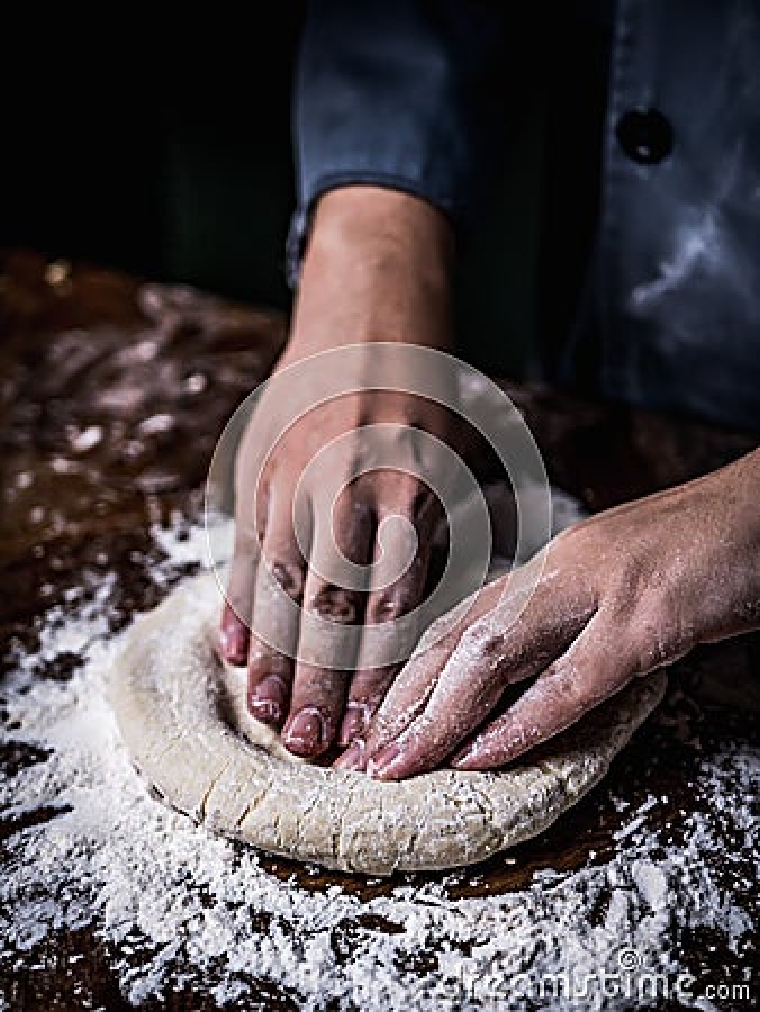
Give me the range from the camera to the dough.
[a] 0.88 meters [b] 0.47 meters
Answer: [a]
